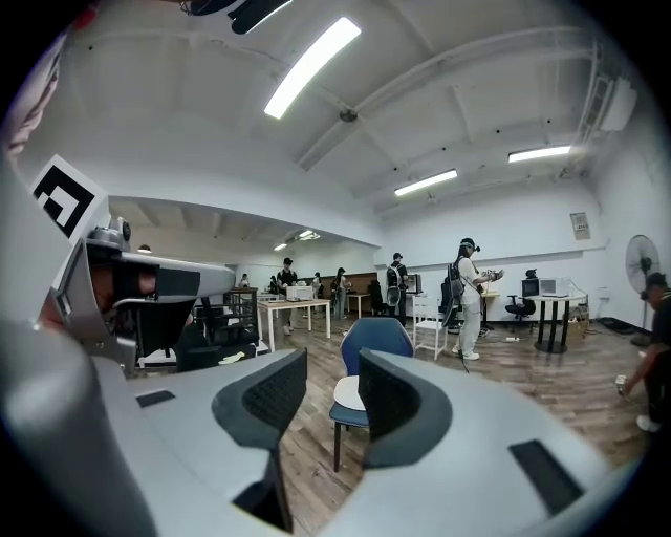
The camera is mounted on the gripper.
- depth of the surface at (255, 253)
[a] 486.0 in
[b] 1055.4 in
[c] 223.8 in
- c
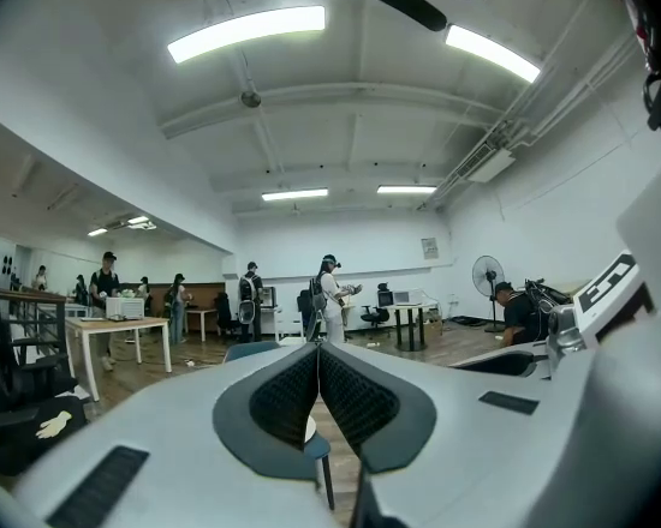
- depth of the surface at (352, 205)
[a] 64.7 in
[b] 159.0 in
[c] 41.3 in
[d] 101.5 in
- b
